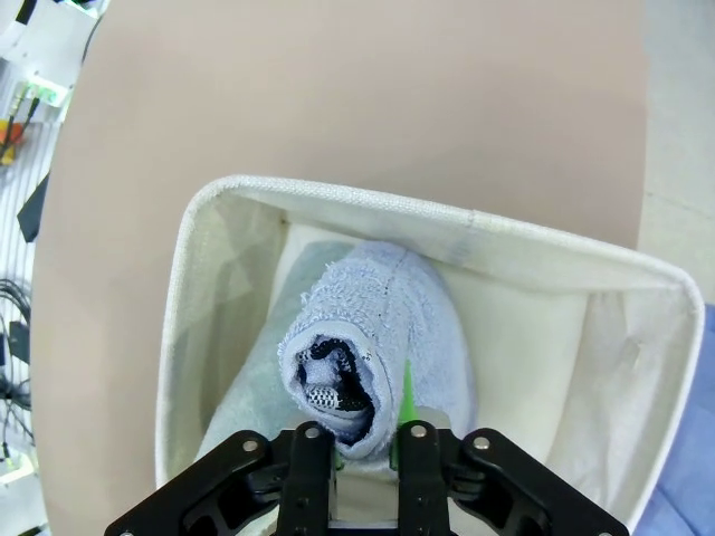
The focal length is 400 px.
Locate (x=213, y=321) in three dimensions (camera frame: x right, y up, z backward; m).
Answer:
(-0.086, -0.027, -0.230)

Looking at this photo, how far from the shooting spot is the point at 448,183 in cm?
30.9

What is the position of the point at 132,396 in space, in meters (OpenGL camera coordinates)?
(-0.225, -0.120, -0.346)

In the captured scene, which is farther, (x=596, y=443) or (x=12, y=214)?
(x=12, y=214)

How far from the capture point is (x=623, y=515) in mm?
176

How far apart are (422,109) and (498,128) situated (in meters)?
0.064

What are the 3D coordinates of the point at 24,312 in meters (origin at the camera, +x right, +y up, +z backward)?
(-0.551, -0.060, -0.501)

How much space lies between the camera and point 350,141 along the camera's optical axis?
316mm

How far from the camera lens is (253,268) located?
0.913ft

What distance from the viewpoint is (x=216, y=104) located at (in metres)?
0.329

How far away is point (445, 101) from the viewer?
0.307m

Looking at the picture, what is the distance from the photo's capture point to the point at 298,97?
320 millimetres

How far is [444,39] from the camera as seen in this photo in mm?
305

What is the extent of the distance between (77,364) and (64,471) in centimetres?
16.3

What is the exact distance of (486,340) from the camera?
0.303 metres

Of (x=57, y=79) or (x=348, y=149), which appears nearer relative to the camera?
(x=348, y=149)

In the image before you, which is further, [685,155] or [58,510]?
[685,155]

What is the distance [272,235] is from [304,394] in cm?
22.3

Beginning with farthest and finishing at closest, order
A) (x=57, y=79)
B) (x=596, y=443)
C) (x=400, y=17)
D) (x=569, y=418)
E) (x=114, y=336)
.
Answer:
(x=57, y=79)
(x=114, y=336)
(x=400, y=17)
(x=569, y=418)
(x=596, y=443)

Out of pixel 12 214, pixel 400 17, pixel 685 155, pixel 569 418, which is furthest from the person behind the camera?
pixel 685 155

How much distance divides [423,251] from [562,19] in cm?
26.9

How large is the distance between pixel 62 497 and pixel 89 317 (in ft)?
0.902

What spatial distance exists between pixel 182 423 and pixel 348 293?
15.8 centimetres
